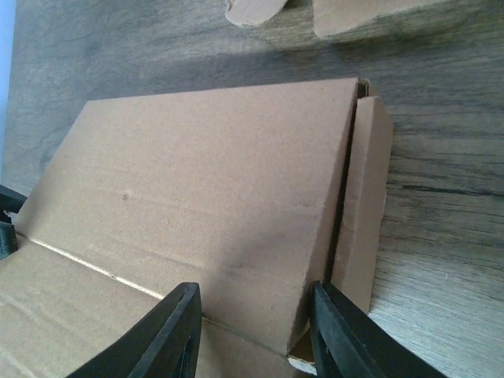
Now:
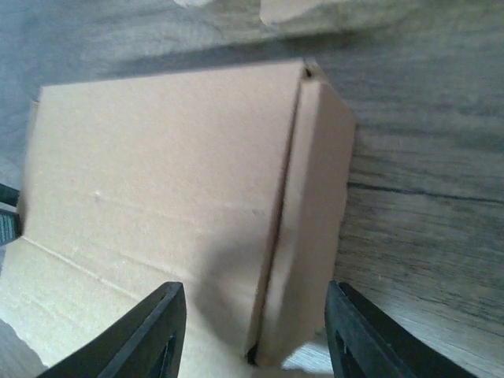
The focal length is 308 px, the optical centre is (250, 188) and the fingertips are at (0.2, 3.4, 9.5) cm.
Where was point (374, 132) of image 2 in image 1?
[434, 135]
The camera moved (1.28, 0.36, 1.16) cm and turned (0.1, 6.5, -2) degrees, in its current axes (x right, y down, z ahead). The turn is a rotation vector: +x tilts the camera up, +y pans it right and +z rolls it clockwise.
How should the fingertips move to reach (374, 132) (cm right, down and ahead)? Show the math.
Match in image 1: (434, 135)
Lens distortion: small
Corrected for the turn = (434, 135) rotated by (-0.1, -6.5, 2) degrees = (391, 144)
Disparity in x = 391 − 374 = 17 px
Pixels from centre = 391 − 250 = 141 px
Depth = (focal length × move right − pixels from centre × move ahead) ÷ disparity = (308 × 1.28 − 141 × 1.16) ÷ 17 = (394.24 − 163.56) ÷ 17 = 230.68 ÷ 17 = 13.6 cm
Right of the camera = (x − centre x) × depth ÷ focal length = (374 − 250) × 13.6 ÷ 308 = 5.5 cm
Down from the camera = (y − centre y) × depth ÷ focal length = (132 − 188) × 13.6 ÷ 308 = -2.5 cm
From the fingertips = (right, down, depth) − fingertips = (5.5, -2.5, 13.6) − (0.2, 3.4, 9.5) = (5.3, -5.9, 4.1) cm
Between the fingers? no
